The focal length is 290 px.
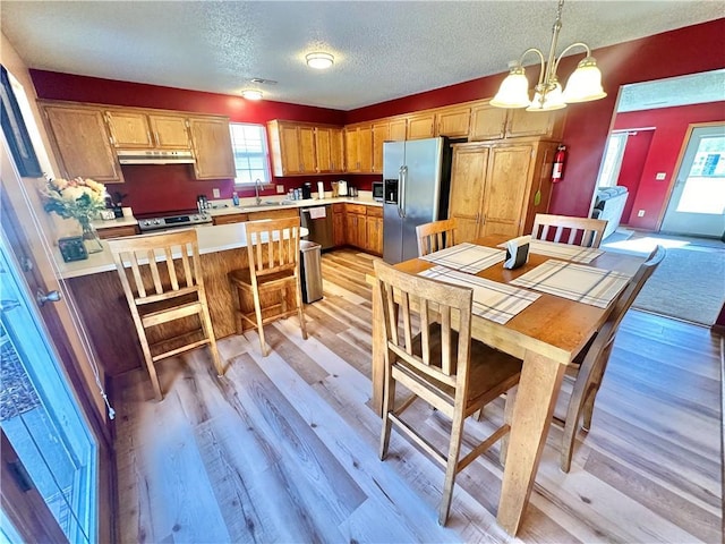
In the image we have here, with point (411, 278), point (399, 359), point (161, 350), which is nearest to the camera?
point (411, 278)

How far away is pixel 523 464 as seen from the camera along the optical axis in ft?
3.66

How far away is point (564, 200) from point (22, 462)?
418 centimetres

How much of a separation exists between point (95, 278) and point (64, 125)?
8.10 ft

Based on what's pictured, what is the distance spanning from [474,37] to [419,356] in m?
2.71

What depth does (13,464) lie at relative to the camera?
0.67 m

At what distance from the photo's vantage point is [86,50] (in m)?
2.58

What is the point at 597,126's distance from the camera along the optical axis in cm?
285

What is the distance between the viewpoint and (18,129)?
6.37 feet

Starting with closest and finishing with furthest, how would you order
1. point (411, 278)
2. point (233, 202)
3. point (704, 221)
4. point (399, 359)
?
point (411, 278) → point (399, 359) → point (233, 202) → point (704, 221)

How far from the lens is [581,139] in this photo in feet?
9.75

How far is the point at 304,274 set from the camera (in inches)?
122

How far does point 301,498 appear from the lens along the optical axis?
1339 millimetres

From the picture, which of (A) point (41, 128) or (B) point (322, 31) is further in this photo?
(A) point (41, 128)

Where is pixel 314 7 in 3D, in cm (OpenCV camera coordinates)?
(-33, -180, 195)

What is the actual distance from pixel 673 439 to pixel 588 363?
3.14ft

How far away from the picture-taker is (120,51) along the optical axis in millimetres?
2625

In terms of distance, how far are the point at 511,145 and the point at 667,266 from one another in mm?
3255

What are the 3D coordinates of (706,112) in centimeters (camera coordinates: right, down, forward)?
(639, -296, 531)

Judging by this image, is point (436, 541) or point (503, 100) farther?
point (503, 100)

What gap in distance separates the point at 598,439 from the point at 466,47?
125 inches

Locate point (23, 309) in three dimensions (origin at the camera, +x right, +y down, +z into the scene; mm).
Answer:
(-1211, 136, 1021)

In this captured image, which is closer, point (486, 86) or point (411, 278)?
point (411, 278)
